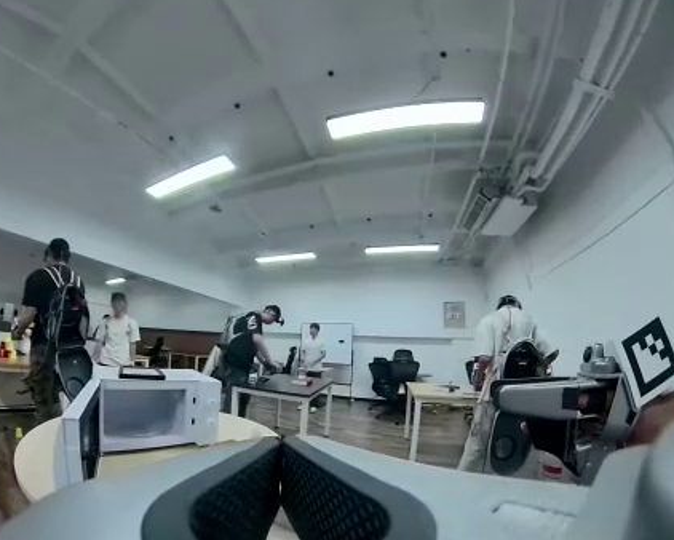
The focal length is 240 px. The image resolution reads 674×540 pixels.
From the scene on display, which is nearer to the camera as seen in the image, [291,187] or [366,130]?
[366,130]

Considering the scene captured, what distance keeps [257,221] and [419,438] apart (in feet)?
14.845

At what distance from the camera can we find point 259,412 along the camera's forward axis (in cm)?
345.3

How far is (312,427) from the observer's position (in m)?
2.988

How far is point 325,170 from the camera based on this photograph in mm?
3289

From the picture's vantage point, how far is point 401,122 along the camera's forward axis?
1.891m

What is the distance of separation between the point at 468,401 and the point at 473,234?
2901mm

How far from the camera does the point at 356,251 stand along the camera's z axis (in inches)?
216.75

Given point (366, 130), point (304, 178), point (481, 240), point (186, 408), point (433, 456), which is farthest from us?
point (481, 240)

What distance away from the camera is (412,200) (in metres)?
4.061

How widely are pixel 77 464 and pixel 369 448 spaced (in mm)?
3061

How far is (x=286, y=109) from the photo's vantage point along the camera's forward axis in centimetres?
251.5

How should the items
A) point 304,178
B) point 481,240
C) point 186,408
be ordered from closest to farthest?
point 186,408 → point 304,178 → point 481,240

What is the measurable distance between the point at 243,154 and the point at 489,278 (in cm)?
522.2

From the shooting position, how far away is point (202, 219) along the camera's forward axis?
4.252 m

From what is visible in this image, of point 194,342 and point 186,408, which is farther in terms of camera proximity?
point 194,342

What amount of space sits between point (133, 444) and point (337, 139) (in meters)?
3.401

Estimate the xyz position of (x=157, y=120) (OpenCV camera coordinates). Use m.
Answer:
(-2.068, -1.979, 2.311)

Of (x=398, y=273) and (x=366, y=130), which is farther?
(x=398, y=273)

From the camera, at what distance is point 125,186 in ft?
9.626

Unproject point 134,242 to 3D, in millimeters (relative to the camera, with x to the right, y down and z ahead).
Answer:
(-3213, -596, 3107)

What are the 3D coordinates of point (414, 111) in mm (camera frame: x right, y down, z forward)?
(631, -1232, 1786)

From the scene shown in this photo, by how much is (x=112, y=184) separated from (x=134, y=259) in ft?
4.159
